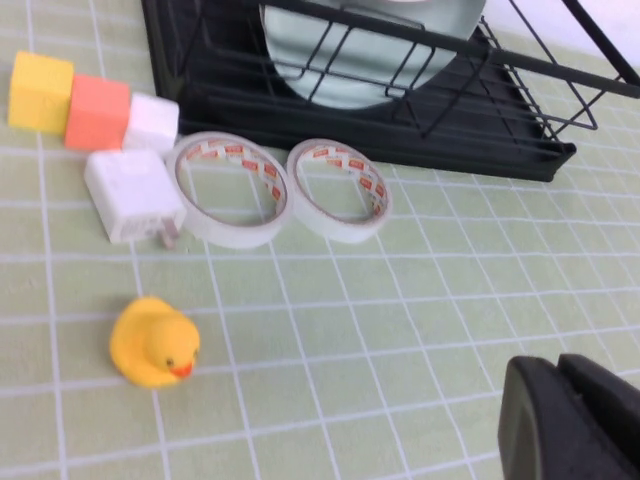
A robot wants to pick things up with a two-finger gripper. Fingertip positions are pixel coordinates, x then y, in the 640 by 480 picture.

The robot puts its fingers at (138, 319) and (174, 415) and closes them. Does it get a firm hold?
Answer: No

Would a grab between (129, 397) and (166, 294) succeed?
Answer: Yes

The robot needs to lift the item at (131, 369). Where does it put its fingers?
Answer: [[89, 310], [213, 386]]

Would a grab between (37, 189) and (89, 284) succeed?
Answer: No

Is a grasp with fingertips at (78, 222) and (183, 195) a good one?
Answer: No

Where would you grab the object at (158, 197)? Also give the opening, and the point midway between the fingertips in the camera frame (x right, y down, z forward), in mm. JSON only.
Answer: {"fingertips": [[81, 162], [133, 249]], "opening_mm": 72, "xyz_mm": [-131, -27, 378]}

